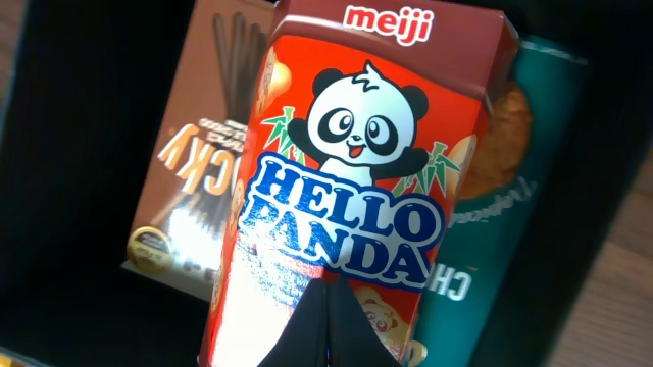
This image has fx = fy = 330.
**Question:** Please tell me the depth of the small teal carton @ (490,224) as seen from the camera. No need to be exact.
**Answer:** Looks like 13 centimetres.

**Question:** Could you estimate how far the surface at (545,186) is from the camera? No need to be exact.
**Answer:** The camera is 13 centimetres from the surface at (545,186).

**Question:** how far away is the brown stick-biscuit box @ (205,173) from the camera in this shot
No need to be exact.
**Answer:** Looks like 16 centimetres.

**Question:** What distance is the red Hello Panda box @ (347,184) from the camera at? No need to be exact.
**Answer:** The camera is 10 centimetres from the red Hello Panda box @ (347,184).

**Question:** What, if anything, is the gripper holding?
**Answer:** The gripper does not appear to be holding anything.

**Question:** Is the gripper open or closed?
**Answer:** It appears closed.

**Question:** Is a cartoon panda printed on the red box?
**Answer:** Yes, a cartoon panda is printed on the red box.

